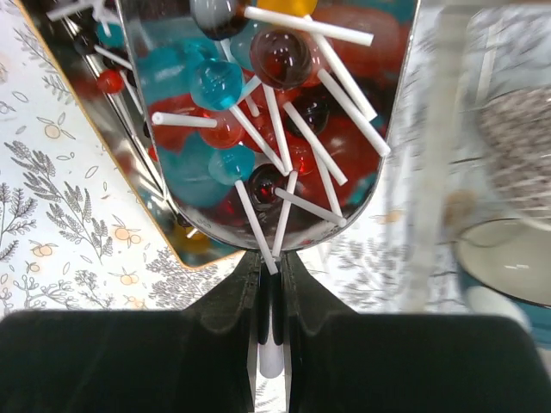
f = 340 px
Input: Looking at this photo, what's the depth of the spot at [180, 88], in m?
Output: About 0.099 meters.
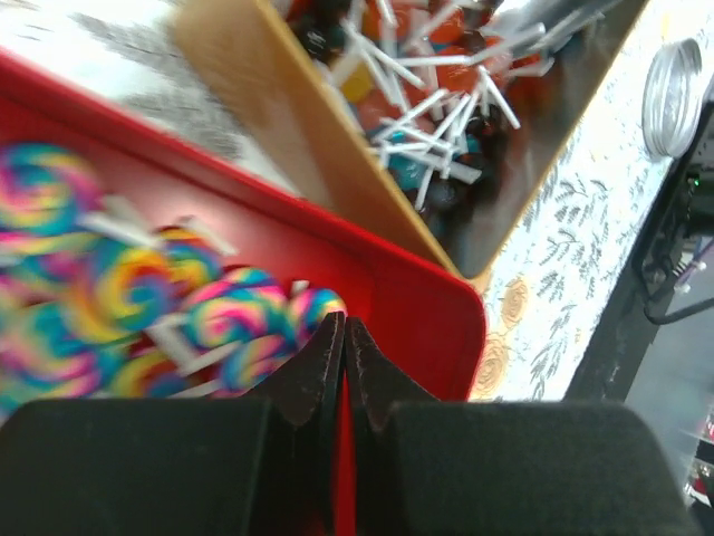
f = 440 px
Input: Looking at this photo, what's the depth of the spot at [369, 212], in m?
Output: About 0.133 meters.
